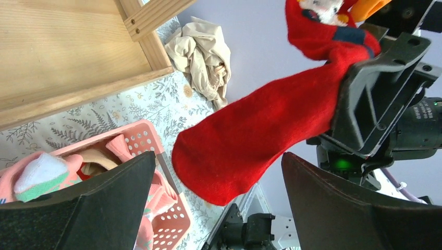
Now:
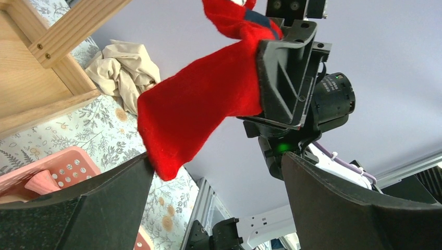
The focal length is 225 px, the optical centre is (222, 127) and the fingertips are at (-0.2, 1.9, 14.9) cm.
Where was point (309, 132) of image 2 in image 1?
[378, 158]
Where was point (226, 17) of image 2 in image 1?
[313, 41]
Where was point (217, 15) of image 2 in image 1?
[303, 40]
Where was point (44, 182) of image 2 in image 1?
[119, 146]
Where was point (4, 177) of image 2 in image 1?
[92, 139]
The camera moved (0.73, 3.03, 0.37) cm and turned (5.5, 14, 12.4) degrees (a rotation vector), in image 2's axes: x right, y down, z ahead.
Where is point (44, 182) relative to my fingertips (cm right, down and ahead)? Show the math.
In image 1: (119, 146)
Lens distortion: small
Corrected for the turn = (119, 146) rotated by (-5.5, -14, -12.4) degrees = (51, 205)
Parallax in y = 205 - 182 = 23 px
Pixels from centre = 205 - 127 = 78 px
Depth = (focal length * move down - pixels from centre * move ahead) / parallax = (225 * 3.03 - 78 * 0.37) / 23 = (681.75 - 28.86) / 23 = 652.89 / 23 = 28.4 cm
Right of the camera ≈ -22.8 cm
Down from the camera ≈ 7.1 cm
From the fingertips = (right, down, depth) - fingertips = (-22.8, 7.1, 28.4) - (-0.2, 1.9, 14.9) = (-22.6, 5.2, 13.5) cm
If I closed now, would that point be between the fingertips? no
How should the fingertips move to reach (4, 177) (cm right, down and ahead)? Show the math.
In image 1: (92, 139)
Lens distortion: small
Corrected for the turn = (92, 139) rotated by (-5.5, -14, -12.4) degrees = (12, 206)
Parallax in y = 206 - 177 = 29 px
Pixels from centre = 206 - 127 = 79 px
Depth = (focal length * move down - pixels from centre * move ahead) / parallax = (225 * 3.03 - 79 * 0.37) / 29 = (681.75 - 29.23) / 29 = 652.52 / 29 = 22.5 cm
Right of the camera ≈ -22.1 cm
Down from the camera ≈ 5.1 cm
From the fingertips = (right, down, depth) - fingertips = (-22.1, 5.1, 22.5) - (-0.2, 1.9, 14.9) = (-21.9, 3.2, 7.6) cm
If I closed now, would that point be between the fingertips? no
